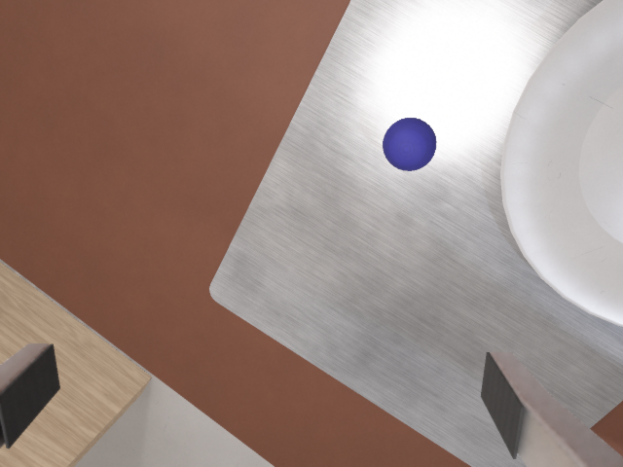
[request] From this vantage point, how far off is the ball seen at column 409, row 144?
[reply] Somewhere near 0.351 m.
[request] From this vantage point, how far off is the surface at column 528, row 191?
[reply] Somewhere near 0.362 m.
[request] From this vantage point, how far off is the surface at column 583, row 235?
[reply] Somewhere near 0.369 m.
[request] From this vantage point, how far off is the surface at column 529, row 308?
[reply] Somewhere near 0.409 m.
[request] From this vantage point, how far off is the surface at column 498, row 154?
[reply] Somewhere near 0.374 m.
